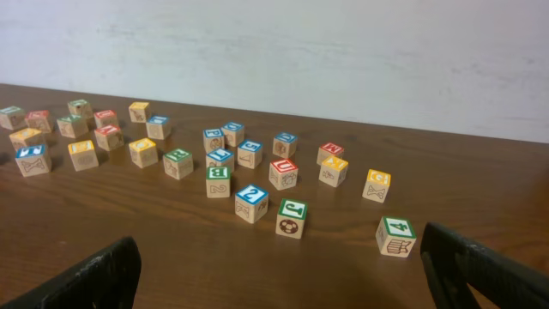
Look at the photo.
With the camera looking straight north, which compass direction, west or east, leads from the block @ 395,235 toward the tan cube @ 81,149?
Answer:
west
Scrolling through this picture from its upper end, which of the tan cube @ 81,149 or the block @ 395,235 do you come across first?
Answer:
the tan cube
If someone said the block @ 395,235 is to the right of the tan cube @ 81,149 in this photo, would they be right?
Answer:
yes
